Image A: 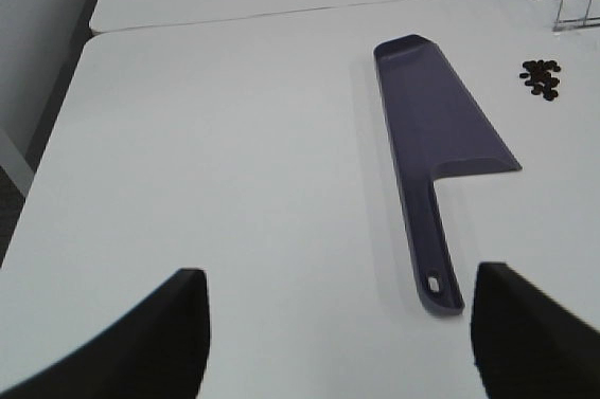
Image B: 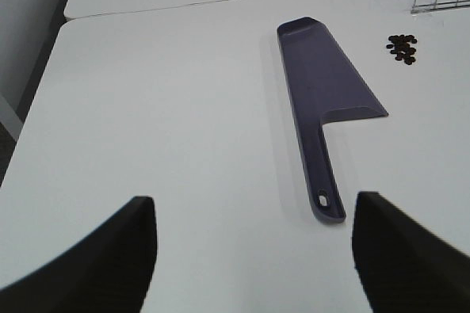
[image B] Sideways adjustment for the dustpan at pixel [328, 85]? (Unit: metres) Right: 0.106 metres
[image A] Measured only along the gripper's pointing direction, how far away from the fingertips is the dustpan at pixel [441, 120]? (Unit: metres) Approx. 0.400 metres
